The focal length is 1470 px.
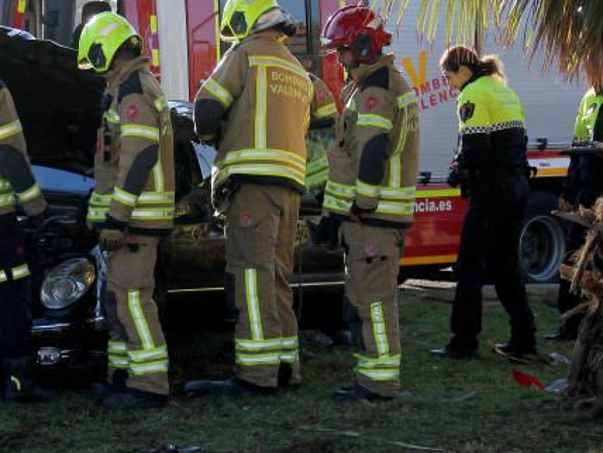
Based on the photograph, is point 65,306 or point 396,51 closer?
point 65,306

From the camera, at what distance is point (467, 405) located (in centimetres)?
792

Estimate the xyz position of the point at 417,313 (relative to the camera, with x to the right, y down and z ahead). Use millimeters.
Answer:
(881, 667, 11345)

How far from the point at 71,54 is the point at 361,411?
254 cm

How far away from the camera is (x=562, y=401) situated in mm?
7912

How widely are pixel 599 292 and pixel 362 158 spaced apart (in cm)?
140

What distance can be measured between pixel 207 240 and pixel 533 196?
5.19 m

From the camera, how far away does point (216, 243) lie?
345 inches

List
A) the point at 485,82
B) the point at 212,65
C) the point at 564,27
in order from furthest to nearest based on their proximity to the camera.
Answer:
the point at 212,65 > the point at 485,82 > the point at 564,27

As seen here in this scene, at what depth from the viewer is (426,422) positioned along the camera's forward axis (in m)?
7.44

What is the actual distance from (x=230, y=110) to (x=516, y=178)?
236 centimetres

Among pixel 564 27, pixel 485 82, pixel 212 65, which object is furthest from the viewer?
pixel 212 65

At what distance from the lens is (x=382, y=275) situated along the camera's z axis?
7998 millimetres

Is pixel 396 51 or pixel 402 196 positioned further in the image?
pixel 396 51

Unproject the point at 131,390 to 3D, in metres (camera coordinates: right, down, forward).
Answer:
(-0.90, 0.87, 7.75)

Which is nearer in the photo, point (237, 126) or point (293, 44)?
point (237, 126)

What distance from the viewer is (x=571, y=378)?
7855mm

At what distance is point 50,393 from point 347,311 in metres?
1.69

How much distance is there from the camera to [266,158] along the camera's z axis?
7927mm

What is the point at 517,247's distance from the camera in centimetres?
952

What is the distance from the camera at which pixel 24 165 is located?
7750 millimetres

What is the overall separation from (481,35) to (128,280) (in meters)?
2.31

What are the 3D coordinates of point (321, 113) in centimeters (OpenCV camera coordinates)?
(12, -67, 882)
